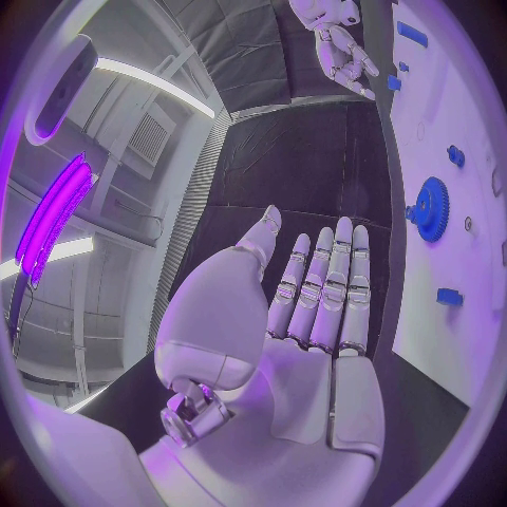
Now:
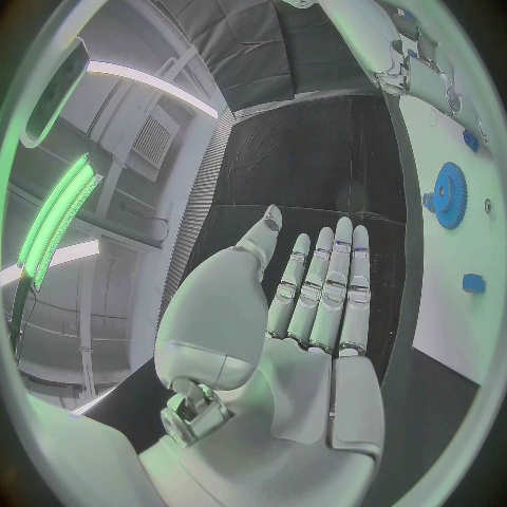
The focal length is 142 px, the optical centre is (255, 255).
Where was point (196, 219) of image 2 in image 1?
[191, 219]
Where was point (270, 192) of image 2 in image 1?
[265, 195]
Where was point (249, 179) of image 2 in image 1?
[244, 181]
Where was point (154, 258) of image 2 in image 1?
[148, 256]
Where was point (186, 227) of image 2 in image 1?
[180, 226]
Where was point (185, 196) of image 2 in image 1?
[180, 196]
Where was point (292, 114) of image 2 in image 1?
[288, 118]
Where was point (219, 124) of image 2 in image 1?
[215, 124]
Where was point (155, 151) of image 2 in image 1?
[151, 149]
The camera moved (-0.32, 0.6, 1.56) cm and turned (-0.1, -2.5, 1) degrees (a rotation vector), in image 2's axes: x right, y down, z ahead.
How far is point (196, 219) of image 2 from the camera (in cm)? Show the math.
In image 1: (191, 219)
Lens distortion: too large to triangulate
Estimated depth ≈ 128.8 cm
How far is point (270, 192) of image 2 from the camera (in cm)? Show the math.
In image 1: (265, 195)
Lens distortion: too large to triangulate
Estimated depth ≈ 83.9 cm
